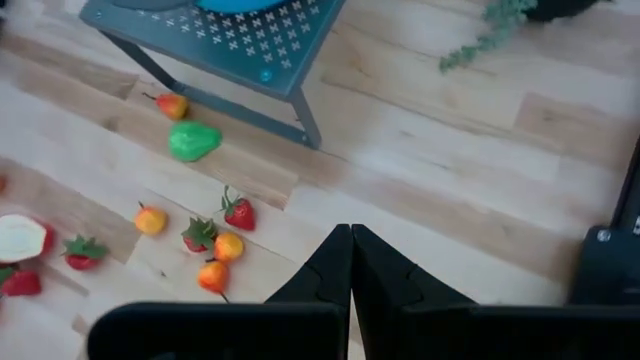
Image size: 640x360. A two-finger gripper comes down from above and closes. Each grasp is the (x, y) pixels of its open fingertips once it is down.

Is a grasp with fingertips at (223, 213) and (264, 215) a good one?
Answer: Yes

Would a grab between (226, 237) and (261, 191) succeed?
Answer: No

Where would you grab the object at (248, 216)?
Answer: [[216, 210], [271, 219]]

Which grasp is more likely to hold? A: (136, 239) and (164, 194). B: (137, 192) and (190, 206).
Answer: A

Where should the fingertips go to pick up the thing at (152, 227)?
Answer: [[152, 244], [161, 200]]

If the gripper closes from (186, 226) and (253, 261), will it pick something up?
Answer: Yes

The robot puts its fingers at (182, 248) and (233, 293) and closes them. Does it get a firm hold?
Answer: Yes

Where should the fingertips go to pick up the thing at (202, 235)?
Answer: [[182, 247], [238, 283]]

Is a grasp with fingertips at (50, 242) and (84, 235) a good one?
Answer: No

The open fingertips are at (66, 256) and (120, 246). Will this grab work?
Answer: Yes

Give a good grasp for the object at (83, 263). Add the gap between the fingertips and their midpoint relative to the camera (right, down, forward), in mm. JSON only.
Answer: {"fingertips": [[86, 226], [91, 280]], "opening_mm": 64, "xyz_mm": [-272, 85, 377]}

